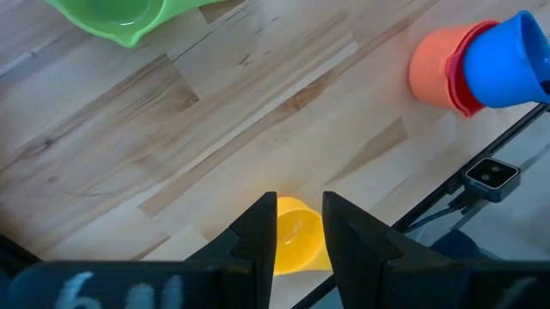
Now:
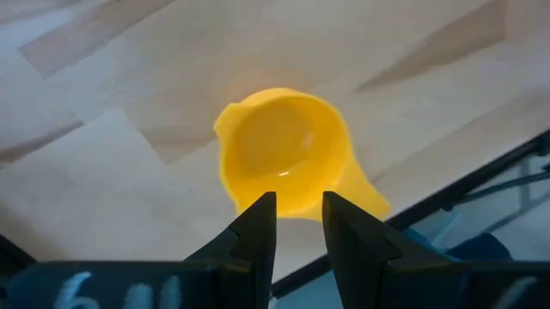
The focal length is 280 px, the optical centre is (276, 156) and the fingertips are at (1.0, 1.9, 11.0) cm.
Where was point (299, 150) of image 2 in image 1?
[298, 228]
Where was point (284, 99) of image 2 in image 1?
[289, 212]
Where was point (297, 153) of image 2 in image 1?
[297, 230]
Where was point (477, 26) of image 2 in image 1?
[389, 136]
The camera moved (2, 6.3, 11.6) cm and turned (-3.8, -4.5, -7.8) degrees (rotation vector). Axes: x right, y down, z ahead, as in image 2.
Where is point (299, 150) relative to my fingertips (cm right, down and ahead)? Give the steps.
In image 1: (298, 228)
Lens distortion: small
Without the rotation = (298, 228) rotated by (3.8, 4.5, 7.8) degrees = (311, 213)
Parallax in y = 213 − 150 = 63 px
Pixels from centre = 213 − 156 = 57 px
Depth = (focal length × move down − pixels from centre × move ahead) / parallax = (280 × 6.3 − 57 × 11.6) / 63 = (1764 − 661.2) / 63 = 1102.8 / 63 = 17.5 cm
Right of the camera = (x − centre x) × depth / focal length = (299 − 276) × 17.5 / 280 = 1.4 cm
Down from the camera = (y − centre y) × depth / focal length = (150 − 156) × 17.5 / 280 = -0.4 cm
From the fingertips = (right, down, depth) − fingertips = (1.4, -0.4, 17.5) − (1.0, 1.9, 11.0) = (0.4, -2.3, 6.5) cm
Would the fingertips close on that exact spot? no
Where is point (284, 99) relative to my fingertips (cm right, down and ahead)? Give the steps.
In image 1: (289, 212)
Lens distortion: small
Without the rotation = (289, 212) rotated by (3.8, 4.5, 7.8) degrees = (304, 196)
Parallax in y = 196 − 99 = 97 px
Pixels from centre = 196 − 156 = 40 px
Depth = (focal length × move down − pixels from centre × move ahead) / parallax = (280 × 6.3 − 40 × 11.6) / 97 = (1764 − 464) / 97 = 1300 / 97 = 13.4 cm
Right of the camera = (x − centre x) × depth / focal length = (284 − 276) × 13.4 / 280 = 0.4 cm
Down from the camera = (y − centre y) × depth / focal length = (99 − 156) × 13.4 / 280 = -2.7 cm
From the fingertips = (right, down, depth) − fingertips = (0.4, -2.7, 13.4) − (1.0, 1.9, 11.0) = (-0.6, -4.6, 2.4) cm
Would the fingertips close on that exact spot? no
